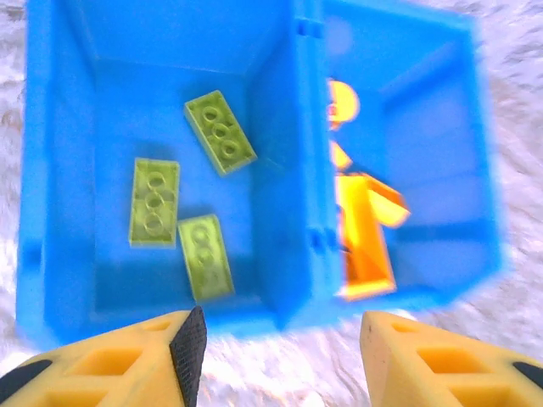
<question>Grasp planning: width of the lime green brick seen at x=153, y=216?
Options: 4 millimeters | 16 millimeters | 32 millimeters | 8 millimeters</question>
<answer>32 millimeters</answer>
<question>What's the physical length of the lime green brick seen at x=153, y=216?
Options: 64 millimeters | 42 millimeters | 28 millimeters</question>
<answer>64 millimeters</answer>
